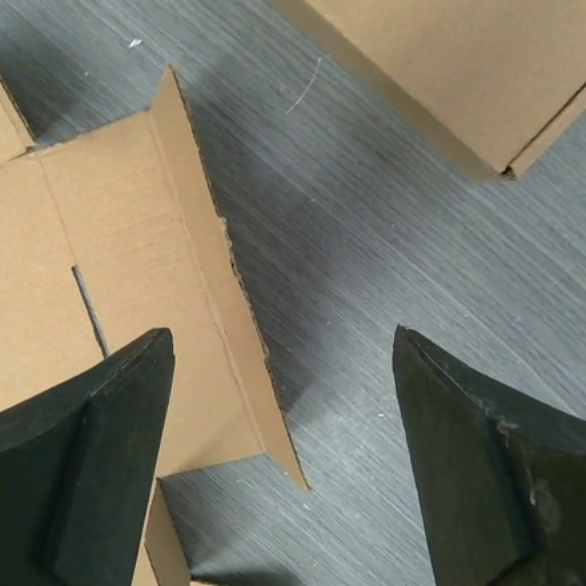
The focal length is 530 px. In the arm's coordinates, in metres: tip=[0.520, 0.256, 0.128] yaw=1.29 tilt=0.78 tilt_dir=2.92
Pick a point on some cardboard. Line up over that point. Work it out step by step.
Cardboard: at (489, 45)
Spot straight below the gripper: (296, 287)
Offset right in the image: about 0.068 m
Offset up in the image: about 0.089 m
Image right, in the arm's axes = (cos(yaw), sin(yaw)) = (cos(1.29), sin(1.29)) = (0.277, 0.961)
Image up, in the arm's axes = (-sin(yaw), cos(yaw)) = (-0.961, 0.277)
Move = offset right * image right + offset up * image up = 0.068 * (0.277, 0.961) + 0.089 * (-0.961, 0.277) = (-0.067, 0.090) m
New position = tip + move = (0.520, 0.256) + (-0.067, 0.090) = (0.453, 0.346) m
Distance to move = sqrt((-0.067)^2 + 0.090^2) = 0.112 m
Lined up already (within 0.02 m)? 0.112 >= 0.02, so no
